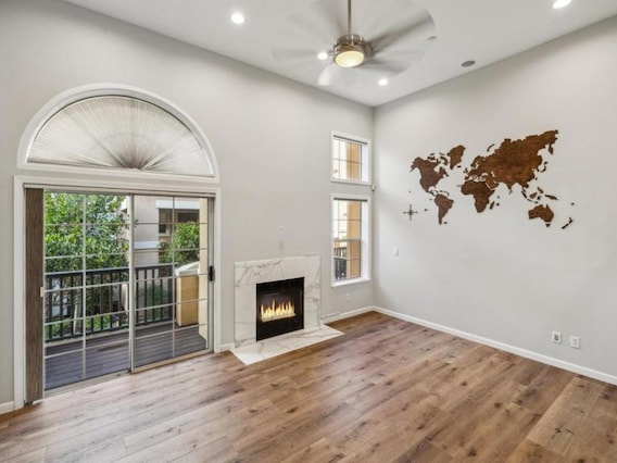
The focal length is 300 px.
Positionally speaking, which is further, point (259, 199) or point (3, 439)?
point (259, 199)

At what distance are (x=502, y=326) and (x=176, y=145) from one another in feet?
15.9

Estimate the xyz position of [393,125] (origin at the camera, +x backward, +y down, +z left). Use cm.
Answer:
(-545, -188, -150)

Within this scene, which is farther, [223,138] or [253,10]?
[223,138]

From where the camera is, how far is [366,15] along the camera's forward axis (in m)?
2.39

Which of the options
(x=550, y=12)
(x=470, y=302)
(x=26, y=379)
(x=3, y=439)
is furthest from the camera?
(x=470, y=302)

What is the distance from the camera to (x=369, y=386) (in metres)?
3.22

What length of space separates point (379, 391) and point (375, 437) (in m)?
0.69

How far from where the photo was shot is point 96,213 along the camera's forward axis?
3.11 meters

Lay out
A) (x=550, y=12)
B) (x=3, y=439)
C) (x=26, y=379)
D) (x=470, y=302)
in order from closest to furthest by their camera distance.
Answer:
(x=3, y=439)
(x=26, y=379)
(x=550, y=12)
(x=470, y=302)

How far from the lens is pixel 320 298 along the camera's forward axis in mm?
5008

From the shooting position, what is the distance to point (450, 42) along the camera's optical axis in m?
3.76

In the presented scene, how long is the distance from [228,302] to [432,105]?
14.2 feet

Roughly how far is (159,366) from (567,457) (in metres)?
3.84

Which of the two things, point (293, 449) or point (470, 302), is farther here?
point (470, 302)

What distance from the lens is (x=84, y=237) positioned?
9.93ft

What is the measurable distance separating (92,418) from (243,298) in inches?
77.8

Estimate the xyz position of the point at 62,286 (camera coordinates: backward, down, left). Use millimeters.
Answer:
(-3050, 573, 2576)

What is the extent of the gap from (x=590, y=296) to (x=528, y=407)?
1.56 meters

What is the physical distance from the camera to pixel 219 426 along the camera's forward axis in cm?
252

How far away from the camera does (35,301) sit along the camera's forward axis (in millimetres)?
2741

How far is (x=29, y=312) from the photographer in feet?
8.92

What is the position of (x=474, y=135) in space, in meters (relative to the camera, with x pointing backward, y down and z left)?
(-4.45, -1.37, -2.35)
